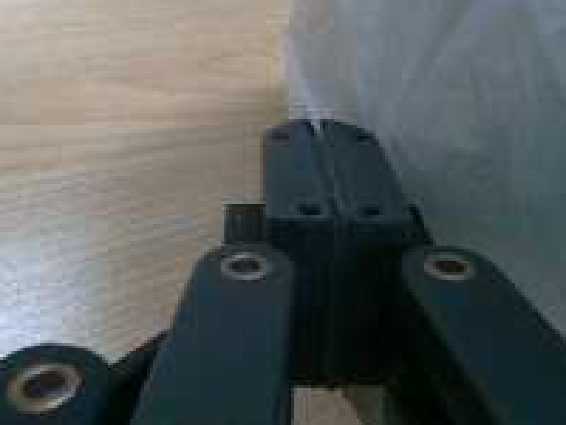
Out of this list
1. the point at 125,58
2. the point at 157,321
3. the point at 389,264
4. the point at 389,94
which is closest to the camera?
the point at 389,264

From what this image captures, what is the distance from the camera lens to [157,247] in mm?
170

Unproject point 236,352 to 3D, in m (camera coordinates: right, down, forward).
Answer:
(-0.005, 0.014, 0.063)

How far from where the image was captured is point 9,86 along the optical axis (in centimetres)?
17.5

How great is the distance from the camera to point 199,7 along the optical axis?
0.222m

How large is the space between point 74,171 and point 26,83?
32 mm

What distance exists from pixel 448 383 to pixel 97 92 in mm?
152

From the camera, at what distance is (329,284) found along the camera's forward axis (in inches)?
3.56

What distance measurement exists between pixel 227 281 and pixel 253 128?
0.134m

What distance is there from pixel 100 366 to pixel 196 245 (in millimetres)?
112

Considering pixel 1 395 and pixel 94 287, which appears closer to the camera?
pixel 1 395

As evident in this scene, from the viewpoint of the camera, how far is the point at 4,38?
18.2 centimetres

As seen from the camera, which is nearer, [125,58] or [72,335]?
[72,335]

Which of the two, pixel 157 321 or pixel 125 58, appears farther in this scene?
pixel 125 58

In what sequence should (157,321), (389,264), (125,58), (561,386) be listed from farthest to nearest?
(125,58)
(157,321)
(389,264)
(561,386)

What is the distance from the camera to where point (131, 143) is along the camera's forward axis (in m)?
0.183

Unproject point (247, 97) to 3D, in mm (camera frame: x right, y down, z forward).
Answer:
(-12, -39, 210)

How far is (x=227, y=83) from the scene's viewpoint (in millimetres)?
209

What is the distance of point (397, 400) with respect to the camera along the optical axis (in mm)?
84

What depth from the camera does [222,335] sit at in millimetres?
66

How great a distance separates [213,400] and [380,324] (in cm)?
4.1

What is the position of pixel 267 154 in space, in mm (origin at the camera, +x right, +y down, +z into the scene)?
(-3, -10, 110)
